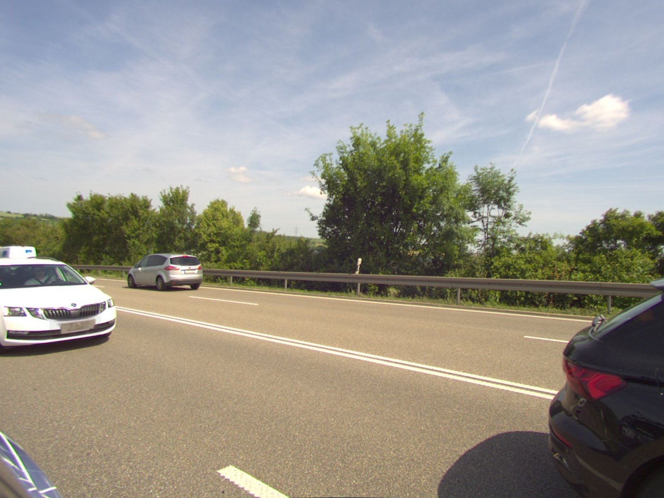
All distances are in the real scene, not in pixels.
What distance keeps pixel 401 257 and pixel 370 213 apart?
9.20ft

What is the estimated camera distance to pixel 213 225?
99.4 feet

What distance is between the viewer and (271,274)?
1844 centimetres

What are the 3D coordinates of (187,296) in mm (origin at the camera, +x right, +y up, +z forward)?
(-5579, -1788, 16126)

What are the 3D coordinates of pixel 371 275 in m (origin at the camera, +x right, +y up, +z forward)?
(1.71, -1.12, 17.81)

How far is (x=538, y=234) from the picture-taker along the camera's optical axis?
1442 centimetres

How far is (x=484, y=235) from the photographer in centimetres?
1502

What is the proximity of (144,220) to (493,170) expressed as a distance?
1167 inches

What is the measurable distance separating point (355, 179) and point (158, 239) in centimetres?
1872

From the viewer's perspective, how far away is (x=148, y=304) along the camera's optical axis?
1328 cm

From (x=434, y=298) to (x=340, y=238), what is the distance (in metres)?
7.19

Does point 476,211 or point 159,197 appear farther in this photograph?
point 159,197

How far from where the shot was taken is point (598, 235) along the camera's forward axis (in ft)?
44.6

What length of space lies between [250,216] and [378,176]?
9552 mm

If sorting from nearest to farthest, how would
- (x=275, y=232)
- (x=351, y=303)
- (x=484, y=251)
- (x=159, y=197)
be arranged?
(x=351, y=303) < (x=484, y=251) < (x=275, y=232) < (x=159, y=197)

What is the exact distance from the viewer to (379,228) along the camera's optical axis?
17.3 metres

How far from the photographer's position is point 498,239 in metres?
14.5

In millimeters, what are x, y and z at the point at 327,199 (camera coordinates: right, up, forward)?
(-209, 2324, 19993)

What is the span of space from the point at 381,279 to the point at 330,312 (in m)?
3.82

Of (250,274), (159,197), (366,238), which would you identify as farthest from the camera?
(159,197)

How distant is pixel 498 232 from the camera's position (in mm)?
14542

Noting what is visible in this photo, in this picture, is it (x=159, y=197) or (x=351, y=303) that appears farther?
(x=159, y=197)

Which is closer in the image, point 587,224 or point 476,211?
point 587,224
